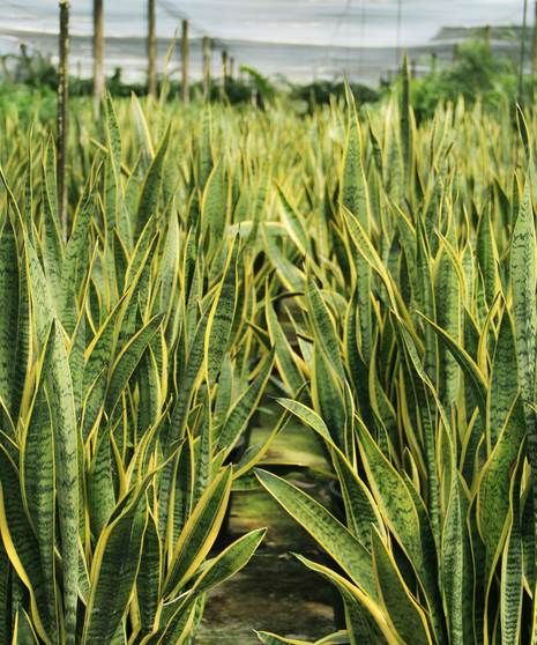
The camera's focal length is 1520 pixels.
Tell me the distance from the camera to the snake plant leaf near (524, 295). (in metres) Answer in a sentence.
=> I'd say 2.86 m.
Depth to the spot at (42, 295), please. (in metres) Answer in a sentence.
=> The camera is 2.86 m from the spot at (42, 295).
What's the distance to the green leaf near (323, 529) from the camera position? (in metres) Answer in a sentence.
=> That's 2.93 m.
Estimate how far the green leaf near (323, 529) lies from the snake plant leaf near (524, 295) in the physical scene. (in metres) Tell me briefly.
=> Somewhere around 0.59 m.
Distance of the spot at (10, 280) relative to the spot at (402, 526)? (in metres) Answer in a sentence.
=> I get 0.92 m.
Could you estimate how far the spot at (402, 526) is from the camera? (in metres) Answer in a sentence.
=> The spot at (402, 526) sits about 2.96 m away.
